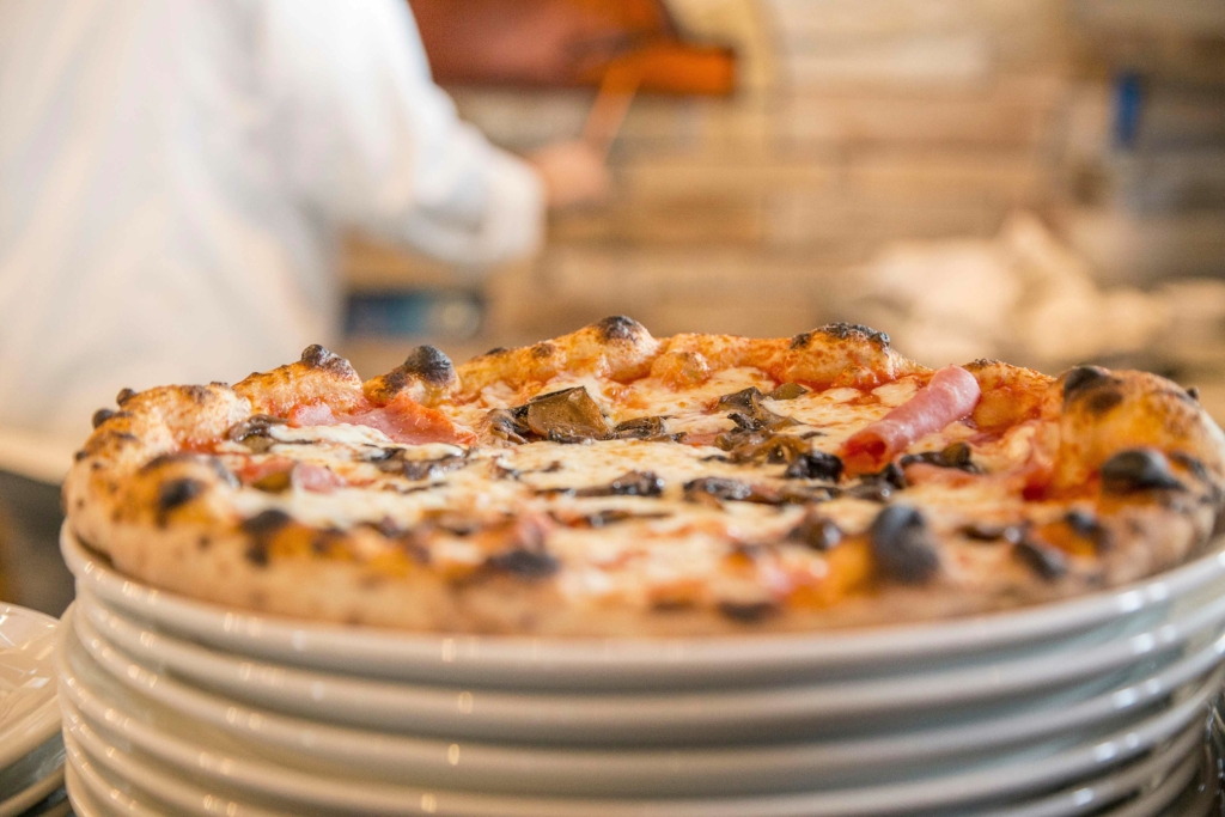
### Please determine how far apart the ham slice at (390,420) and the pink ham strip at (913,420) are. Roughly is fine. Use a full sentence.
As the crow flies, the ham slice at (390,420) to the pink ham strip at (913,420) is 16 cm.

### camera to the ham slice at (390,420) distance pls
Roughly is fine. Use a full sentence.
The range from the camera to the ham slice at (390,420) is 51 cm.

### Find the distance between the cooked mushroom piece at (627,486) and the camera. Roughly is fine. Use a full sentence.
Seen from the camera, the cooked mushroom piece at (627,486) lies at a depth of 43 cm.

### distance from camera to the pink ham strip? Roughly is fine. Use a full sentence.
The camera depth at the pink ham strip is 47 cm.

